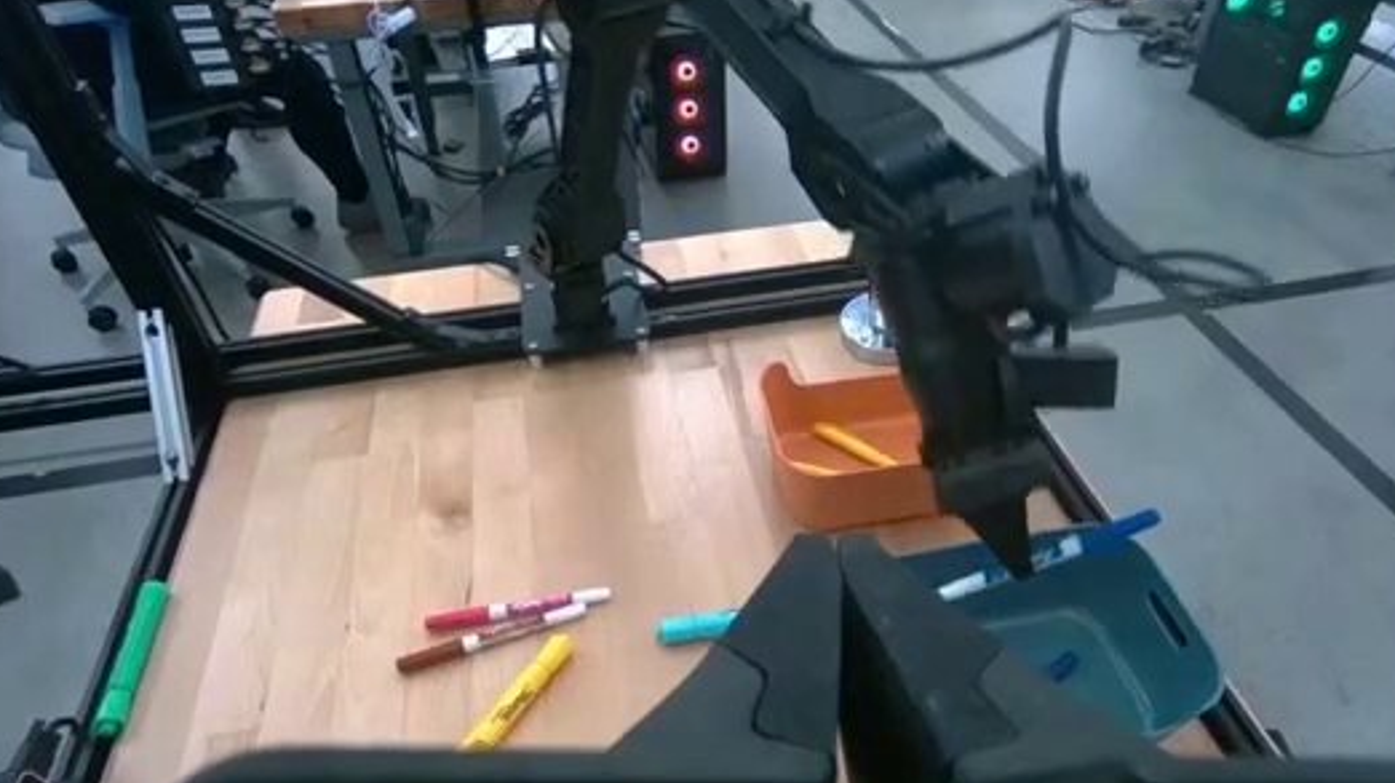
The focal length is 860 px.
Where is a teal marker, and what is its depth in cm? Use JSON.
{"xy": [113, 714], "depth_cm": 56.4}
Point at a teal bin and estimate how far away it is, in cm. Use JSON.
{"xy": [1099, 607], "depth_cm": 60.2}
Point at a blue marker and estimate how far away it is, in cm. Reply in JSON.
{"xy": [1115, 533], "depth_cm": 58.3}
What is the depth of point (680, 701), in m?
0.06
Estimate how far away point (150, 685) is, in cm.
59.1
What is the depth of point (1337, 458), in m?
1.88
